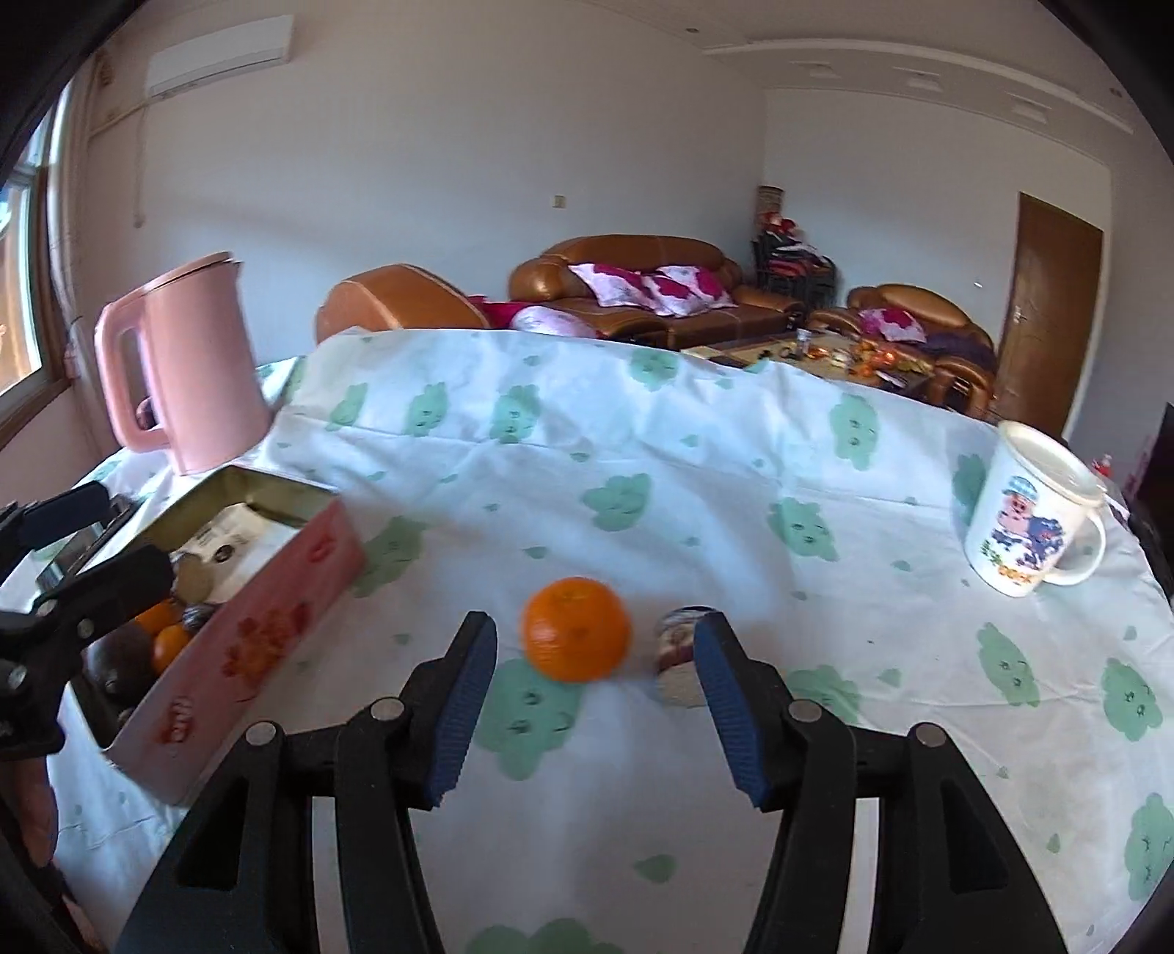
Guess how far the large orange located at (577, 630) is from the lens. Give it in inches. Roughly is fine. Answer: 7 inches
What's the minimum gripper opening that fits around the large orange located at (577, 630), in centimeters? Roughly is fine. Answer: 4 centimeters
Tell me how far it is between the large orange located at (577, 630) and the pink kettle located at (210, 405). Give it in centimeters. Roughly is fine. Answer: 43 centimeters
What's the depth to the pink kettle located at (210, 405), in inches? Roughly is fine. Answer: 13 inches
